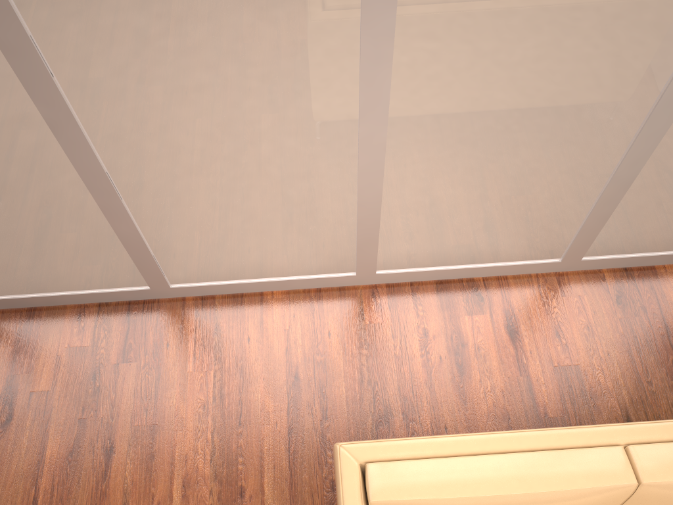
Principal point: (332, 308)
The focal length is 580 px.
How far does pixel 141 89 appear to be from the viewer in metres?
1.80

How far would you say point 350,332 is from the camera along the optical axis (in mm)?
2867

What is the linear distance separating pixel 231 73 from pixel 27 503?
6.63 feet

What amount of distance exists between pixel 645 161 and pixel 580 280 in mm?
845

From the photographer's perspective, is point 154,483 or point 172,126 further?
point 154,483

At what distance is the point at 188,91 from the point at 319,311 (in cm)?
136

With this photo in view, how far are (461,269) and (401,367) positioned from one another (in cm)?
58

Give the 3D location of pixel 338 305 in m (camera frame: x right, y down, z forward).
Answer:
(0.03, -0.02, 2.94)

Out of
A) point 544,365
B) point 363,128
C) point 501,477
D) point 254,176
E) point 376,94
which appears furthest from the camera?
point 544,365

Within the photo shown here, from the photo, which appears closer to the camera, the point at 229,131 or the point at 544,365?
the point at 229,131

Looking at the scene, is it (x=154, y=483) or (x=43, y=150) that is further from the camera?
(x=154, y=483)

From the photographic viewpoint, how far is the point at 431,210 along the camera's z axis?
2444 millimetres

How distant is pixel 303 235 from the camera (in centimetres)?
255

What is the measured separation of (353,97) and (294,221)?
0.69m

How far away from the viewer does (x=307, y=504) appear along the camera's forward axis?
2.50 metres

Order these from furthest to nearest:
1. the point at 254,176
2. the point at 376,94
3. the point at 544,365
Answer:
the point at 544,365 > the point at 254,176 > the point at 376,94

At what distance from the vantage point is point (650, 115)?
202 cm

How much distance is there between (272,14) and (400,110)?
0.54 m

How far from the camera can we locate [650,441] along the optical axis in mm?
1795

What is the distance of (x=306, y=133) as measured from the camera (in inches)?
79.0

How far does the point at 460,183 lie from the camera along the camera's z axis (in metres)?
2.30

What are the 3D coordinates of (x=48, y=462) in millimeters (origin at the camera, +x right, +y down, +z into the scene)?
(-1279, 692, 2612)

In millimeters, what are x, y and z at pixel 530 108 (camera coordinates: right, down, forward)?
(671, -680, 1966)
